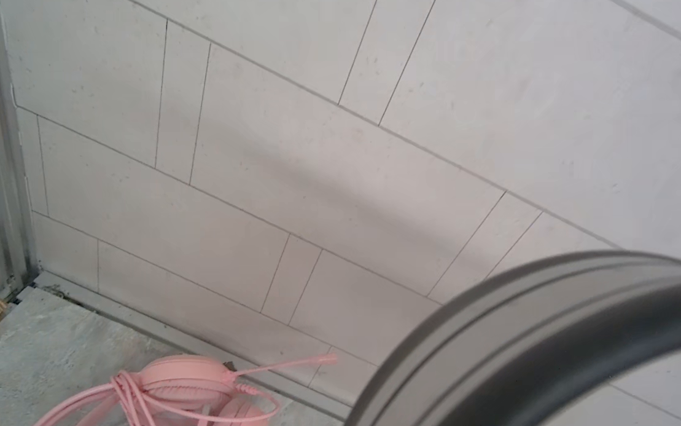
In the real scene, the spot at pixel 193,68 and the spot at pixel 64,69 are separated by 127 mm, point to point.
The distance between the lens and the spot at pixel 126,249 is 481 mm.
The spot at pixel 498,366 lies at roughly 55 mm from the camera.
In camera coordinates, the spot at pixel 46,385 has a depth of 398 mm.
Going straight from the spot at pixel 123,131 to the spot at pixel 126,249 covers 143 mm.
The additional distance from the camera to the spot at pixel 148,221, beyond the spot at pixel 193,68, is 89 mm.
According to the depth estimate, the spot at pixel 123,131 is 408 mm from the camera.
